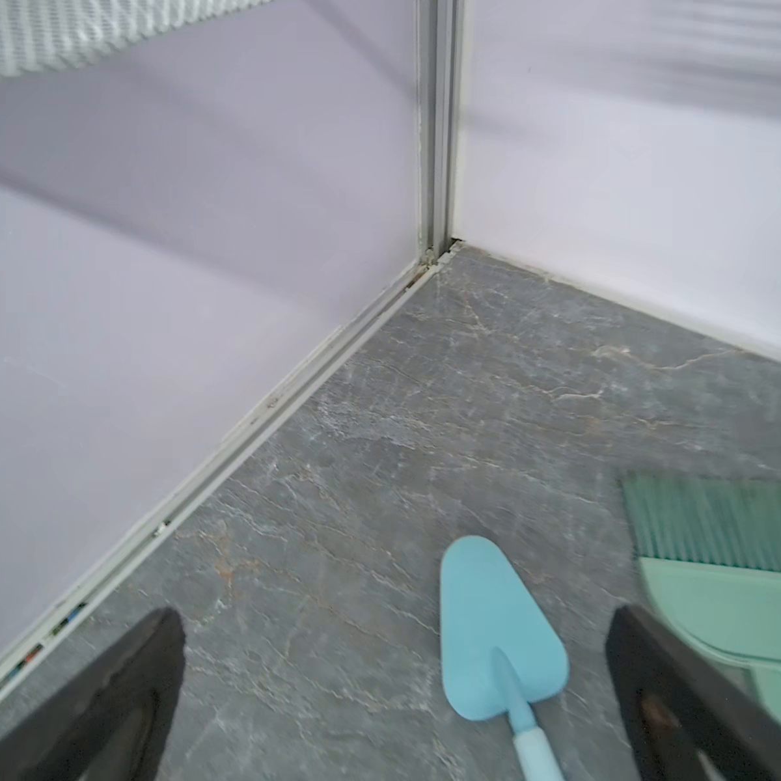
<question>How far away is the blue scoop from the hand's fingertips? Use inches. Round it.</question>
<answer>About 8 in.</answer>
